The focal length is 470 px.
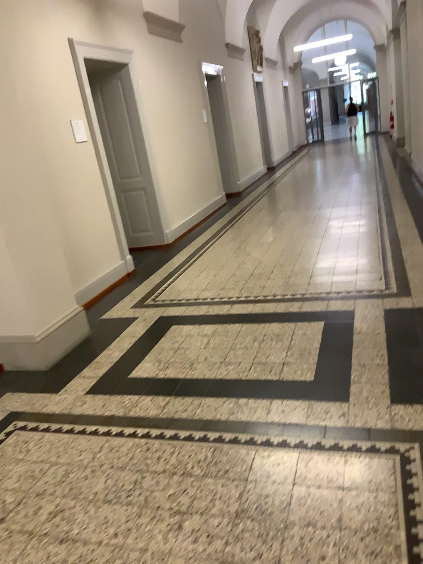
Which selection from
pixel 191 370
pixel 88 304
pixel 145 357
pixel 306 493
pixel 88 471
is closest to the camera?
pixel 306 493

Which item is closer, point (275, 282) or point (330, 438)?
point (330, 438)

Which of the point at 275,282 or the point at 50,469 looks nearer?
the point at 50,469

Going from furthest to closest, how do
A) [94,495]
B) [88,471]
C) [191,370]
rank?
[191,370] > [88,471] > [94,495]

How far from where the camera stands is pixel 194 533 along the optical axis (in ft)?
5.94

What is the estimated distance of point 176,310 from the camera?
4.12 m

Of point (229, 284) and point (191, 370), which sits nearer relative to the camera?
point (191, 370)

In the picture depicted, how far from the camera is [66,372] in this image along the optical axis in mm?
3299

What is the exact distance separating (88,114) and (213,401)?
352cm

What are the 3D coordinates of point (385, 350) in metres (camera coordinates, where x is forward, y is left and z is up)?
(2.88, -1.06, -0.43)

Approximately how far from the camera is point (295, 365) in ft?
9.50

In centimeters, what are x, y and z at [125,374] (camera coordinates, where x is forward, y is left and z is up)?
(312, 58, -63)

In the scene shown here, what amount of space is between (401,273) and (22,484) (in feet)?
10.8

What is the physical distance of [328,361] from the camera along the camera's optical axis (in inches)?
113

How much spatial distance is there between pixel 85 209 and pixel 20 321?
1726 mm

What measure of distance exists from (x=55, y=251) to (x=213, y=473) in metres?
2.21

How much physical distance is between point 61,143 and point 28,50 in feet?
2.68

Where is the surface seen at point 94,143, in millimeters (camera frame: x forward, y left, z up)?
(4918, 1234, 1439)

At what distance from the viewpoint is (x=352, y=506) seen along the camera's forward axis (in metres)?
1.81

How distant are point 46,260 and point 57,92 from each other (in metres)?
1.94

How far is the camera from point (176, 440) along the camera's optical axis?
2.38 metres

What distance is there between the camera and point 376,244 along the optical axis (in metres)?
4.87

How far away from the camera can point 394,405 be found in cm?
236
